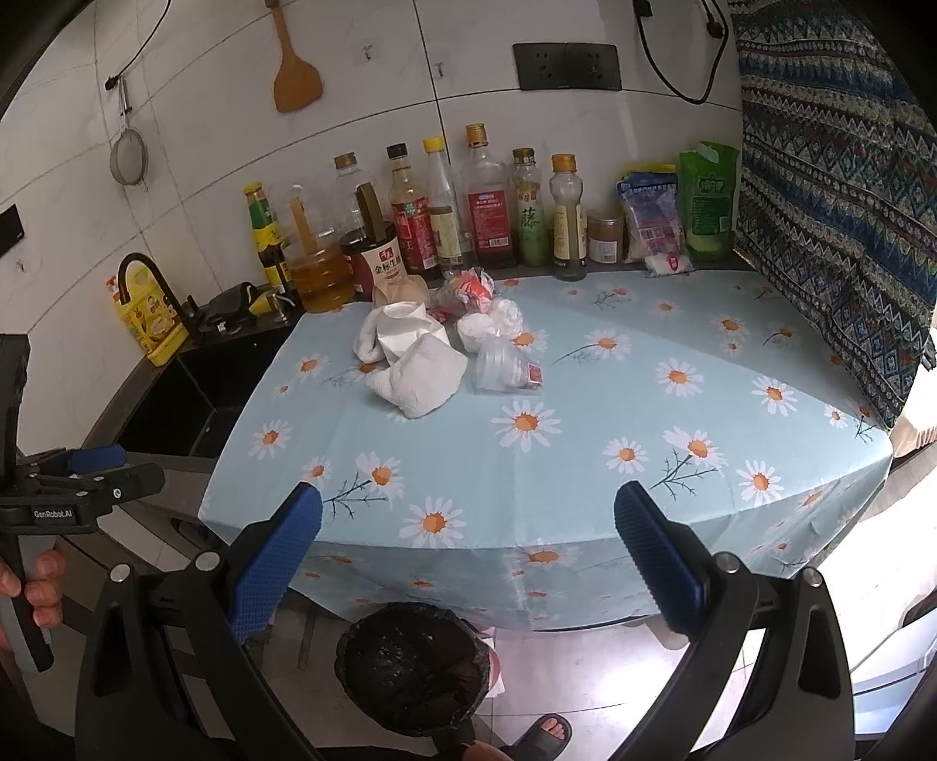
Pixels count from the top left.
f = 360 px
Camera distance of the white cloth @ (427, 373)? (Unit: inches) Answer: 14.3 in.
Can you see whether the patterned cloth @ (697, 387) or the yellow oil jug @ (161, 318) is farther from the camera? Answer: The yellow oil jug.
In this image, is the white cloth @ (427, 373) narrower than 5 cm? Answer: No.
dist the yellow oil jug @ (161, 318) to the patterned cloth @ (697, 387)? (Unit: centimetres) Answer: 102.7 cm.
